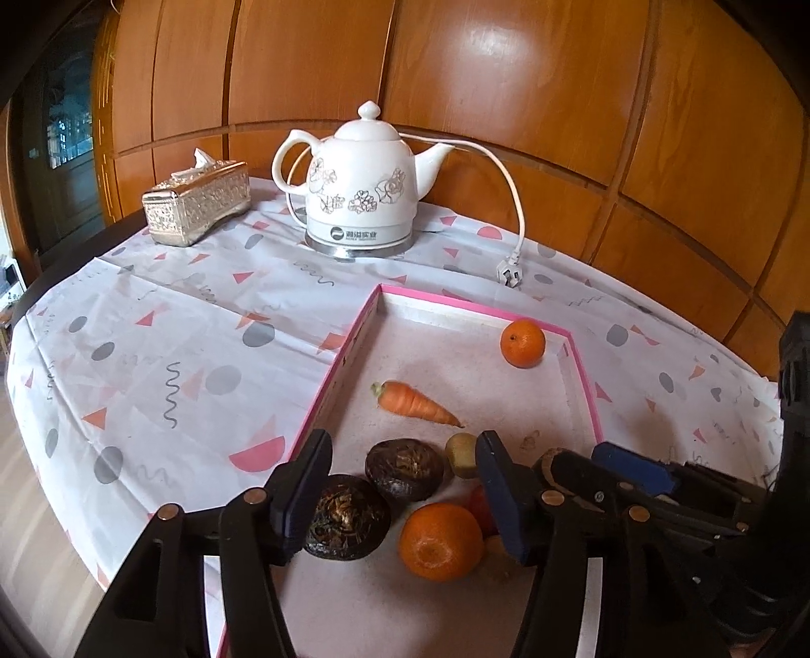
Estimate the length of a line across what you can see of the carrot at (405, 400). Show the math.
Real span ≈ 5.6 cm
Edges: (374, 391), (453, 414)
Span in pixels = √((453 - 374)² + (414 - 391)²) = 82 px
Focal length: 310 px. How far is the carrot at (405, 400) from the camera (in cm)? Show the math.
Depth = focal length × real span / span in pixels = 310 × 5.6 / 82 = 21.2 cm
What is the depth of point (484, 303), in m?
0.308
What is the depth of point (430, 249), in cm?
40.3
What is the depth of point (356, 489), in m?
0.139
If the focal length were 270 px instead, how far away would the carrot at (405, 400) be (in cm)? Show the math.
Depth = focal length × real span / span in pixels = 270 × 5.6 / 82 = 18.4 cm
